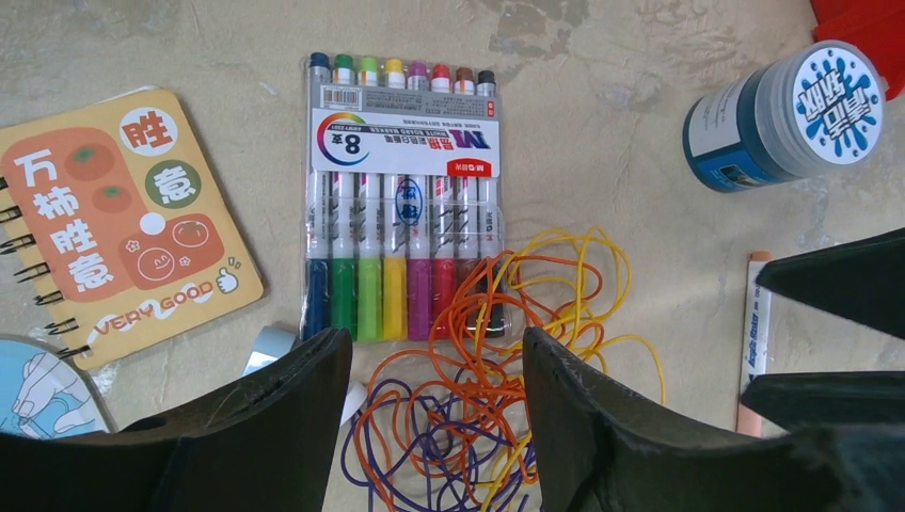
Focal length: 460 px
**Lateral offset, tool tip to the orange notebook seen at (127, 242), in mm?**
left by 135

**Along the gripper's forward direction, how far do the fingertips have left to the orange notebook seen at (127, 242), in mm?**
56

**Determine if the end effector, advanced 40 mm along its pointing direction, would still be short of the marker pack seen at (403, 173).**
Yes.

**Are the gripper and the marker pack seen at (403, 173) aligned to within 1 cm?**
No.

